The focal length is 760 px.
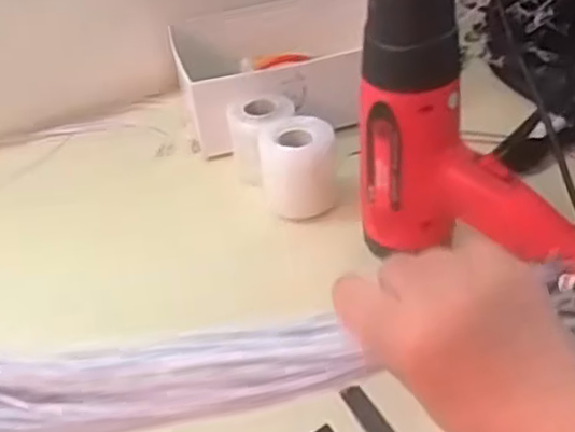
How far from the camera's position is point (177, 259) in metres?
0.816

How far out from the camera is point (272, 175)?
0.619 meters

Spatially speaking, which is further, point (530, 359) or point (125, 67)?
point (125, 67)

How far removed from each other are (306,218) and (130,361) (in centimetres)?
31.1

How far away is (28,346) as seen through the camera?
2.552 ft

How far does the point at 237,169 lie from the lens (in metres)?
0.682

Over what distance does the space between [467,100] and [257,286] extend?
0.337m

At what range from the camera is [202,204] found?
801 millimetres

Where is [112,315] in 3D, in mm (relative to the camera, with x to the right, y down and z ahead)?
(-187, 106, 808)

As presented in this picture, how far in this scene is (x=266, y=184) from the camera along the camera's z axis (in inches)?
24.59

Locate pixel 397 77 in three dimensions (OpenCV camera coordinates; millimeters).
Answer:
(72, -90, 494)

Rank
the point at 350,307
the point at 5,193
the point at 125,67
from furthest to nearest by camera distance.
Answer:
the point at 125,67, the point at 5,193, the point at 350,307

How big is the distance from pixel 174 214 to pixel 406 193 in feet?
1.116

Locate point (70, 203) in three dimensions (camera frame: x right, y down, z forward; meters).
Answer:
(-0.223, -0.013, 0.780)

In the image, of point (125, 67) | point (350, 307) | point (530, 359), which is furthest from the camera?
point (125, 67)

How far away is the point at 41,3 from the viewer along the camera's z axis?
0.772m

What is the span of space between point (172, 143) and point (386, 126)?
0.293 meters

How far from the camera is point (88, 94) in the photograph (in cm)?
82.0

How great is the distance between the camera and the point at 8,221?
75.7 centimetres

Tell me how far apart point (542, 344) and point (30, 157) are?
22.85 inches

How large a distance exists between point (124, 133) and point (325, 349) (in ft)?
1.586

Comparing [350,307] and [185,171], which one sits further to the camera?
[185,171]
